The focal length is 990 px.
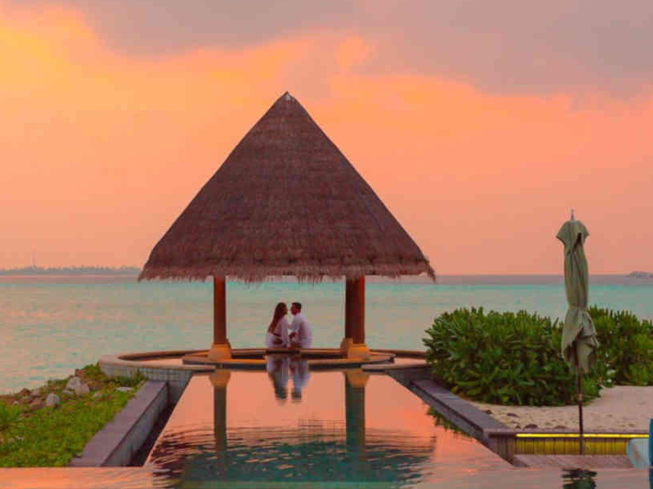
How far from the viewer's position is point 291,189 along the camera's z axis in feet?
57.0

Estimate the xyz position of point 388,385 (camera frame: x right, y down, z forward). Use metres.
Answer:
(0.90, 2.06, 14.43)

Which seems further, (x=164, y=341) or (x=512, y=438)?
(x=164, y=341)

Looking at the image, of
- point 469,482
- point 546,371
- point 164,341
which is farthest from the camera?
point 164,341

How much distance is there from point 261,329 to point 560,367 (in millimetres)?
49606

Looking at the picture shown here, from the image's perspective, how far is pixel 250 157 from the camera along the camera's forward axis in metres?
17.9

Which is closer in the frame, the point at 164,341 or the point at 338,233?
the point at 338,233

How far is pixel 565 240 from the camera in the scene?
984cm

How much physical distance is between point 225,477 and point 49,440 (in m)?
2.91

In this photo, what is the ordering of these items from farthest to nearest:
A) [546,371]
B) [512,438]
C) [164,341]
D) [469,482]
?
[164,341], [546,371], [512,438], [469,482]

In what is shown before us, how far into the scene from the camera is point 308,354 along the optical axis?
1900 cm

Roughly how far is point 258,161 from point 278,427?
8.35 meters

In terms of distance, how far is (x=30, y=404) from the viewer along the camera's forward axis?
14.5m

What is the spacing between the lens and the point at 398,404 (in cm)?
1233

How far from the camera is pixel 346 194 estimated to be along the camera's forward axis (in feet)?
58.2

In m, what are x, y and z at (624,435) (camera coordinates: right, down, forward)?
(2.93, 1.88, 9.83)

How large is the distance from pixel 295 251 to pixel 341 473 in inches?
355

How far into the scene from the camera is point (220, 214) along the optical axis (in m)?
17.2

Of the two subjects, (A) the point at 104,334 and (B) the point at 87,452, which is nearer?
(B) the point at 87,452

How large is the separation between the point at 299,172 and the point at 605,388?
6327 millimetres

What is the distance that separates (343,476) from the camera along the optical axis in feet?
25.2

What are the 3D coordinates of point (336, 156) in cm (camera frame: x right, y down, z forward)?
(17, -162, 1831)

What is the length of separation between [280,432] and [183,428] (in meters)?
1.15
